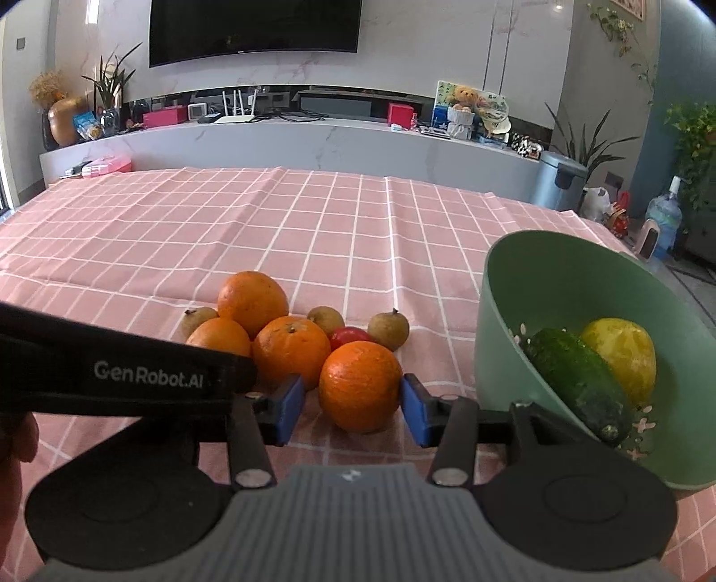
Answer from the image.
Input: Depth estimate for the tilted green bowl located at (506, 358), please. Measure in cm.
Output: about 12 cm
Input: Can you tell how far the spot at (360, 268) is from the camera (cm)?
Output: about 29 cm
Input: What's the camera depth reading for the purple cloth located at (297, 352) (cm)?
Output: purple cloth not visible
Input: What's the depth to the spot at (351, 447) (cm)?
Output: about 16 cm
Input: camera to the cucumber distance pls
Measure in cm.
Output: about 10 cm
